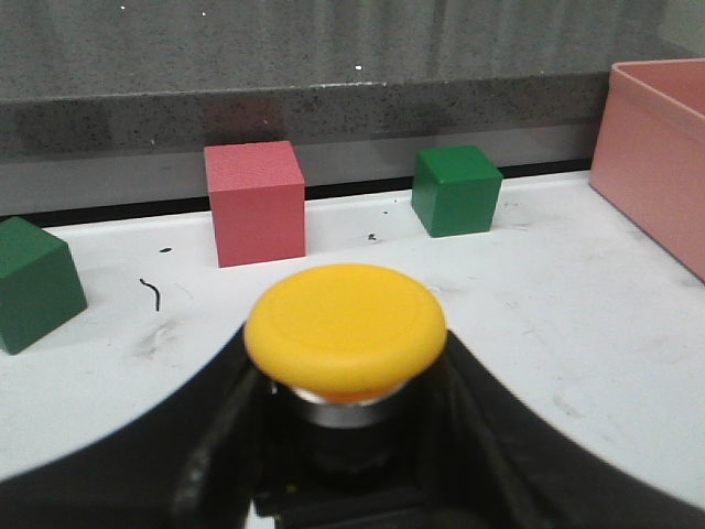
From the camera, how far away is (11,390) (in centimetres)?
28.2

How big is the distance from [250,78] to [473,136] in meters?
0.18

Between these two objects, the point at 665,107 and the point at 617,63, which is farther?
the point at 617,63

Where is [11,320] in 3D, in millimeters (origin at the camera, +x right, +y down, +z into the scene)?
(-183, 43, 291)

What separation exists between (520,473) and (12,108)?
38.3 centimetres

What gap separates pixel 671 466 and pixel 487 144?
10.77 inches

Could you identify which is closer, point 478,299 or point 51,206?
point 478,299

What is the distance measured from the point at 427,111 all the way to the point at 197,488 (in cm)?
38.7

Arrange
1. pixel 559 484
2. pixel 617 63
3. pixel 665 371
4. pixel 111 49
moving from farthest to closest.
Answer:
pixel 617 63 → pixel 111 49 → pixel 665 371 → pixel 559 484

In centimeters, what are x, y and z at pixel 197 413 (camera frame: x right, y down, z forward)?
(-2.2, 2.5, 7.7)

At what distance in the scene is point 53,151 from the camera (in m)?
0.37

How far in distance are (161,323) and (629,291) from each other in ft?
1.00

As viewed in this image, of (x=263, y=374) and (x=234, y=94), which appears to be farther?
(x=234, y=94)

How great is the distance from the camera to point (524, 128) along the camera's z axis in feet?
1.49

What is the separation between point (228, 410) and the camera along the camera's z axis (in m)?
0.08

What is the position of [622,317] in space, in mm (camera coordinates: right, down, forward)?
(172, 50, 348)

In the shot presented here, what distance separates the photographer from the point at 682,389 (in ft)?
0.99

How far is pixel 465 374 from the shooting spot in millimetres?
93

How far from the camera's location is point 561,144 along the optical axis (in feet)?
1.56

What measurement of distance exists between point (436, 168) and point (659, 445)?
218 millimetres

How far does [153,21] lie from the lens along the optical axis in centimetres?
49.4

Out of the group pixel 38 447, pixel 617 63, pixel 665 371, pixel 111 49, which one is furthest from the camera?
pixel 617 63

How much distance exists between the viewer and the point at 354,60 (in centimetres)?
43.6
